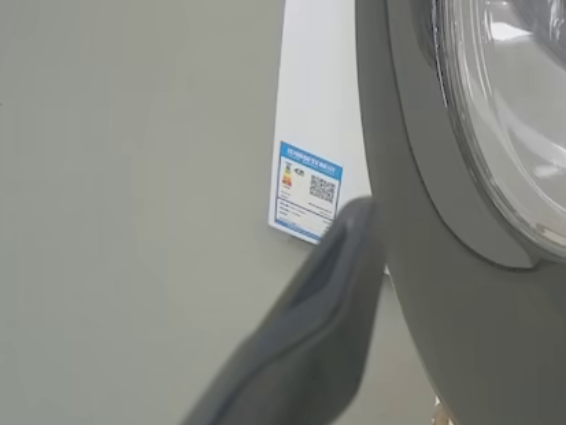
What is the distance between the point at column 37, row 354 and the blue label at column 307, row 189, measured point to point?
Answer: Roughly 252 mm.
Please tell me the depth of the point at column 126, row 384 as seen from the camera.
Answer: Estimated at 644 mm.
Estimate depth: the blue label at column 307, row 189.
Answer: Somewhere near 688 mm.
